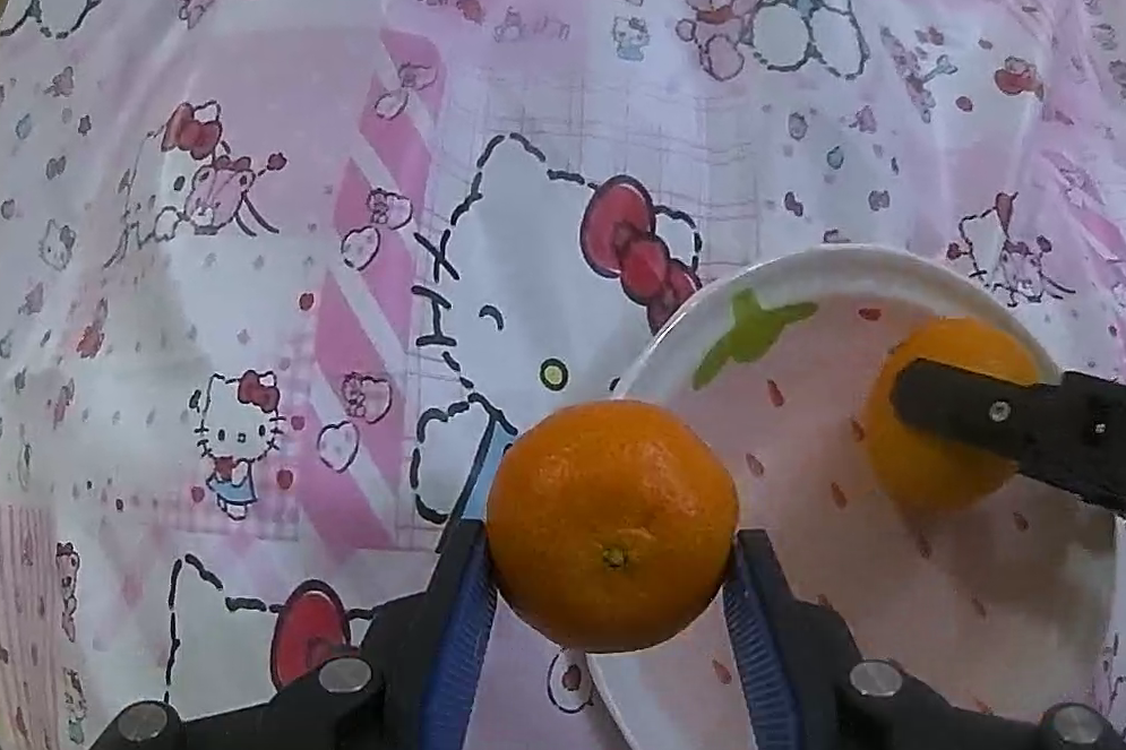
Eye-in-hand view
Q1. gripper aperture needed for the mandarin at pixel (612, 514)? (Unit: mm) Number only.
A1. 42

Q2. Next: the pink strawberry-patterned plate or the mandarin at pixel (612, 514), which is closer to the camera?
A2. mandarin

